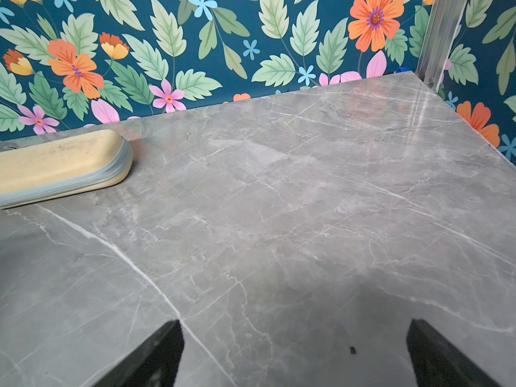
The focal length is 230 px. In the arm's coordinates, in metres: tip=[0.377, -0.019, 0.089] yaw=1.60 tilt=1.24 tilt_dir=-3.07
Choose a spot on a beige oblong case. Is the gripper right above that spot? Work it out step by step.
Beige oblong case: pixel (84, 162)
Going straight down, the gripper lands at: (305, 372)
Error right in the picture: about -0.228 m
Error up in the picture: about 0.177 m
Picture right, in the arm's axes = (cos(yaw), sin(yaw)) = (cos(1.60), sin(1.60)) = (-0.029, 1.000)
Picture up, in the arm's axes = (-sin(yaw), cos(yaw)) = (-1.000, -0.029)
Move = error right * picture right + error up * picture up = -0.228 * (-0.029, 1.000) + 0.177 * (-1.000, -0.029) = (-0.170, -0.233) m
Goal = tip + move = (0.377, -0.019) + (-0.170, -0.233) = (0.207, -0.252) m
Distance to move = sqrt((-0.170)^2 + (-0.233)^2) = 0.288 m
Lined up (within 0.02 m)? 0.288 >= 0.02, so no
